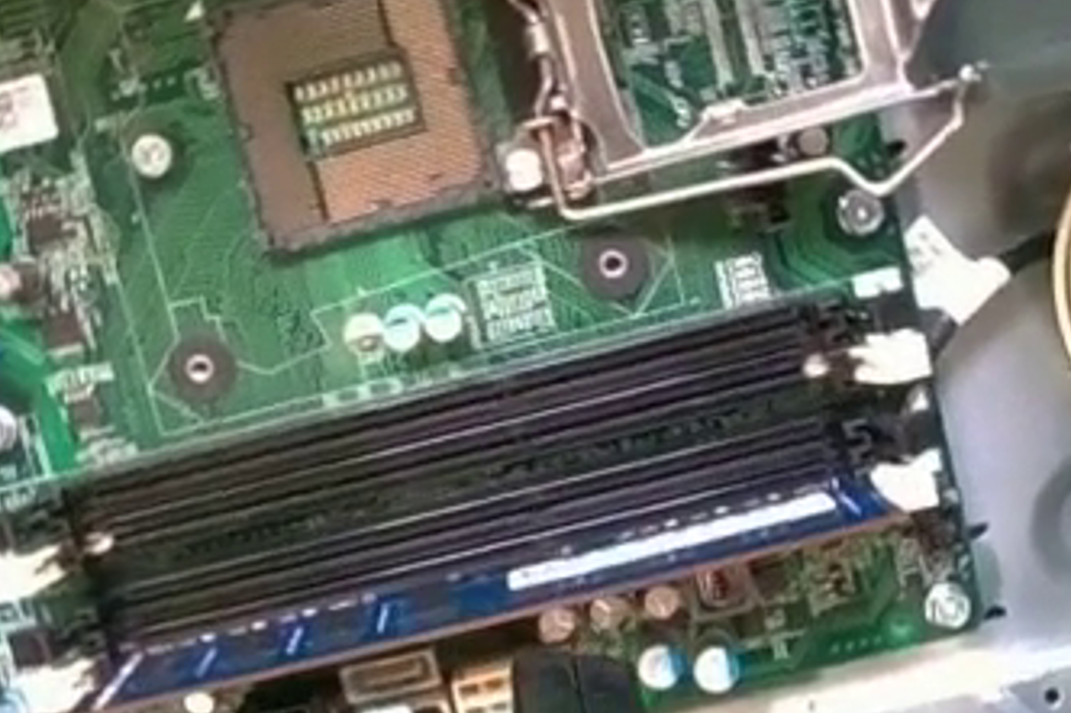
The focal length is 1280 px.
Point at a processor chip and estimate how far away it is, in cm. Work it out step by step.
Position in the image: (340, 75)
Edges: (242, 134), (464, 76)
Size in pixels = √((464 - 242)² + (134 - 76)²) = 229 px
True size ≈ 3.9 cm
Depth = focal length × true size / size in pixels = 1280 × 3.9 / 229 = 21.8 cm
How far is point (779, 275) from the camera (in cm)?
22.1
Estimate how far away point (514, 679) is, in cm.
16.4
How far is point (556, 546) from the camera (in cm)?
22.0
